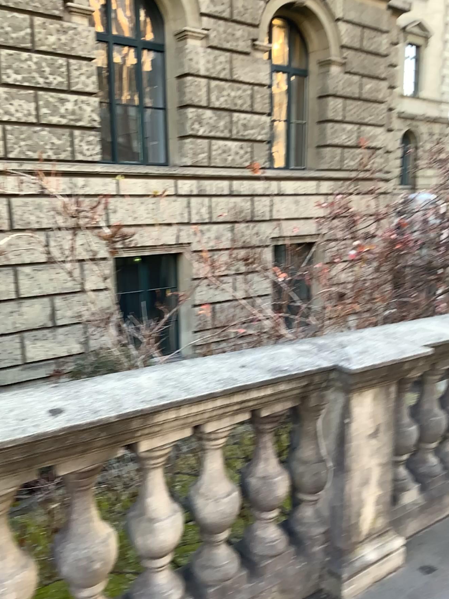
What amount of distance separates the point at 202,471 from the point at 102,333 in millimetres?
859

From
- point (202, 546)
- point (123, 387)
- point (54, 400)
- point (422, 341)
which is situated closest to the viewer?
point (54, 400)

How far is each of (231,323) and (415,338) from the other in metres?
0.97

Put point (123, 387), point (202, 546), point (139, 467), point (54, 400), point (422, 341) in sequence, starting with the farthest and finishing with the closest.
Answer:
point (422, 341) > point (202, 546) > point (139, 467) > point (123, 387) > point (54, 400)

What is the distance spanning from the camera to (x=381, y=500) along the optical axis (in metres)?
2.43

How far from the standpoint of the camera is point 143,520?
1.82 meters

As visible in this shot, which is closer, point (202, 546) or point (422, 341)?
point (202, 546)

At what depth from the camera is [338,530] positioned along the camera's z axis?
2279mm

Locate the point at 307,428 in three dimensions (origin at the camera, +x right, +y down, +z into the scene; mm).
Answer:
(353, 546, 2289)

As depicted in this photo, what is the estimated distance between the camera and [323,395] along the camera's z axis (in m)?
2.19

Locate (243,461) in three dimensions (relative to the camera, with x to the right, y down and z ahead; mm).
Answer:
(78, 653, 2175)

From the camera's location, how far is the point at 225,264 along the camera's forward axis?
10.7ft

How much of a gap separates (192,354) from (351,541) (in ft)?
3.43

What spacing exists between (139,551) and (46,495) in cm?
57

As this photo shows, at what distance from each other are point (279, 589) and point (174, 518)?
24.9 inches

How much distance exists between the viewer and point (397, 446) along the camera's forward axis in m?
2.76

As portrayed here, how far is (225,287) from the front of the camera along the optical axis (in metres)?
3.28

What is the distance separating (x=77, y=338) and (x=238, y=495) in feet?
3.73

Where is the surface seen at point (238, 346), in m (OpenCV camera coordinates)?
(0.07, 0.22, 2.50)

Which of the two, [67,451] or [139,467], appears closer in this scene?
[67,451]

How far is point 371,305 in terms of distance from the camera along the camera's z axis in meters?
2.85

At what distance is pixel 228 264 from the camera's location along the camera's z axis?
3.27 meters
